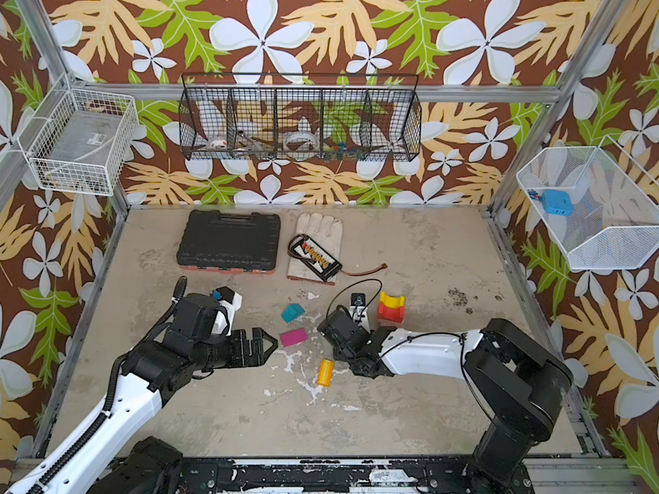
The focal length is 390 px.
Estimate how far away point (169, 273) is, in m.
1.07
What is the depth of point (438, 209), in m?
1.24
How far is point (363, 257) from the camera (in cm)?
110.1
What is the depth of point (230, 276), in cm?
106.6
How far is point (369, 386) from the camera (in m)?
0.88
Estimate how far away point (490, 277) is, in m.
1.07
